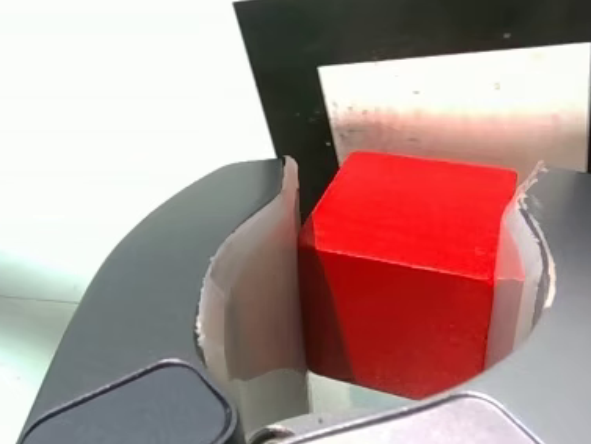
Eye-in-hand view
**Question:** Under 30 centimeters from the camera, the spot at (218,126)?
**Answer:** Yes

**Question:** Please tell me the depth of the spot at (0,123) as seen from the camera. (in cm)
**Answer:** 19.9

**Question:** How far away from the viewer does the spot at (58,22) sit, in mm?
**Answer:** 168

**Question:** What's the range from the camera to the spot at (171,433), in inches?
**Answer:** 2.6

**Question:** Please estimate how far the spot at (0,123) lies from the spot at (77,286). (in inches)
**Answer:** 2.9

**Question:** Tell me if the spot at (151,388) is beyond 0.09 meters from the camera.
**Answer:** No

